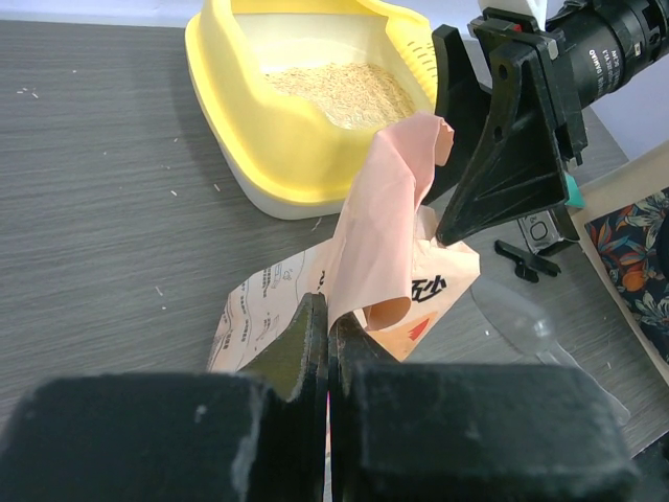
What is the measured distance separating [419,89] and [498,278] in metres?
0.284

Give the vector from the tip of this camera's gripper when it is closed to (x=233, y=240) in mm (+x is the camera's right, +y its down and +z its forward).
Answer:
(-105, -32, 286)

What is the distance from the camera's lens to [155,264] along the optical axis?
1.304 ft

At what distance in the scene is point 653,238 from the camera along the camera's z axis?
512 millimetres

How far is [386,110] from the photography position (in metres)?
0.603

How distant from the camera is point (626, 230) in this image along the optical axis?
21.68 inches

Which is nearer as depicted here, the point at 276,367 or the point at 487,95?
the point at 276,367

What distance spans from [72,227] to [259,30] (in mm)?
322

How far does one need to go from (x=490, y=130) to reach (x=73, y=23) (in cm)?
53.2

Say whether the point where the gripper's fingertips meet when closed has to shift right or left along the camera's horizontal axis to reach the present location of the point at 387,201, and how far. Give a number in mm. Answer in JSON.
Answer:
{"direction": "right", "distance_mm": 22}

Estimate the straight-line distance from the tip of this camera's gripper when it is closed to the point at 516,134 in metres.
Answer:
0.152

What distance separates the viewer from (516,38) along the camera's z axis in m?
0.201

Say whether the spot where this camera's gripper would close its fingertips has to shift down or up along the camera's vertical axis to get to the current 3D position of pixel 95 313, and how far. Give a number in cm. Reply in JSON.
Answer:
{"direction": "down", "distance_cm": 3.5}

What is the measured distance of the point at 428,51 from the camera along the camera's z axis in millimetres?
552

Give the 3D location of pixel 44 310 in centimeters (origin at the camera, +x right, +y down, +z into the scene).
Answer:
(-25.0, 4.9, 34.8)

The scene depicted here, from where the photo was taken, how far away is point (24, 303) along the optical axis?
1.133 ft

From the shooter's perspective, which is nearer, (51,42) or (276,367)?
(276,367)

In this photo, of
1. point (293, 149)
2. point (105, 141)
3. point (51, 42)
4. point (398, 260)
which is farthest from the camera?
point (51, 42)

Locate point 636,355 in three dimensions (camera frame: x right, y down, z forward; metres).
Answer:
(0.409, 0.138, 0.551)

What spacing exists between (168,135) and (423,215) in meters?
0.340

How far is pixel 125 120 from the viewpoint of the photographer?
459 mm

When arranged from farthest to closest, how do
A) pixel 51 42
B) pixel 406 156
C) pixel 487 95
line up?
1. pixel 51 42
2. pixel 487 95
3. pixel 406 156

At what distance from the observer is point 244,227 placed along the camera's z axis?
44.7cm

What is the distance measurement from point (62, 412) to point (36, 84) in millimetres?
548

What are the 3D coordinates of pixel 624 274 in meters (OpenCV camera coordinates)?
(0.394, 0.029, 0.553)

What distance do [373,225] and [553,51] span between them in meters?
0.142

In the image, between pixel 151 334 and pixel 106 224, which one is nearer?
pixel 151 334
